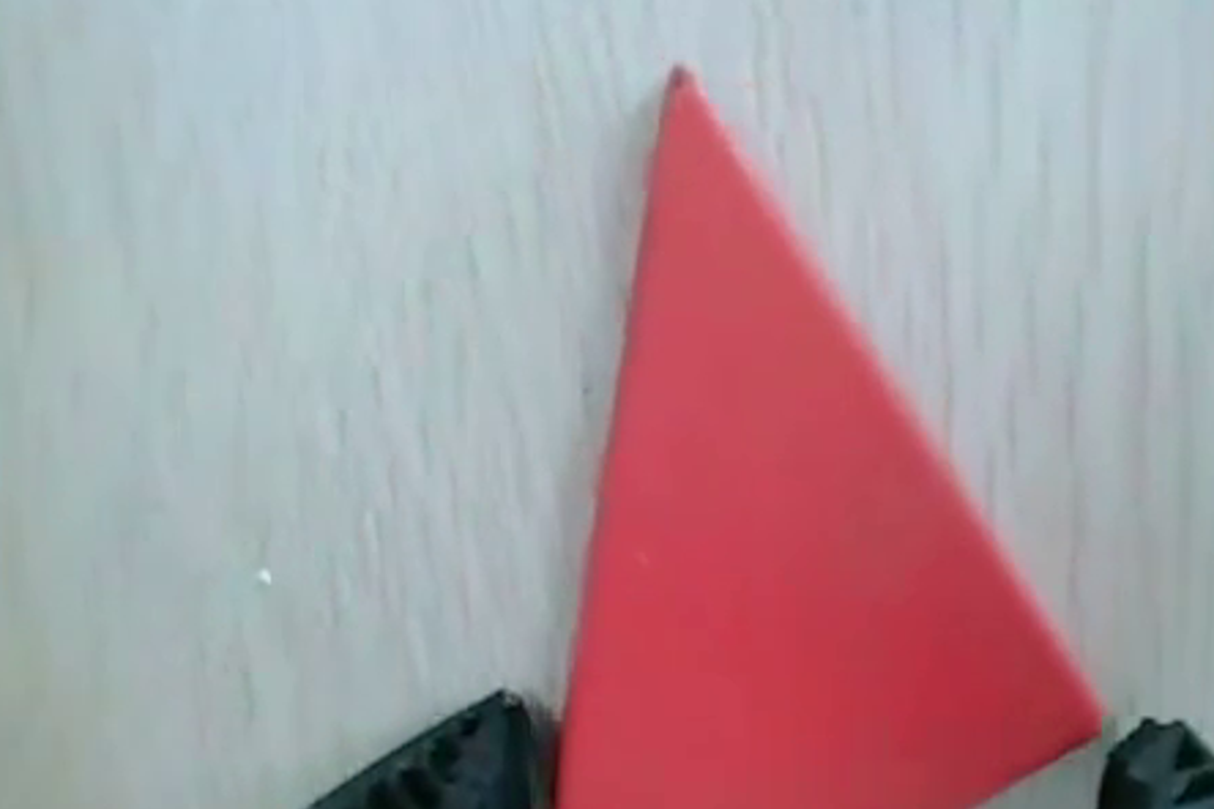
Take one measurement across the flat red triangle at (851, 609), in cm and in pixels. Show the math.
True span ~ 4.6 cm
Endpoints: (588, 567), (1060, 643)
Span in the image = sqrt((1060 - 588)**2 + (643 - 567)**2) = 478 px
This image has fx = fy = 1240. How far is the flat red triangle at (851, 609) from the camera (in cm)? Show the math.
Distance from the camera = focal length * true span / span in the image = 1240 * 4.6 / 478 = 11.9 cm
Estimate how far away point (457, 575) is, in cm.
11.6
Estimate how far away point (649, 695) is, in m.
0.12
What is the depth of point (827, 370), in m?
0.11
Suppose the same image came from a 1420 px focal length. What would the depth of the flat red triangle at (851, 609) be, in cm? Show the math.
Distance from the camera = focal length * true span / span in the image = 1420 * 4.6 / 478 = 13.7 cm
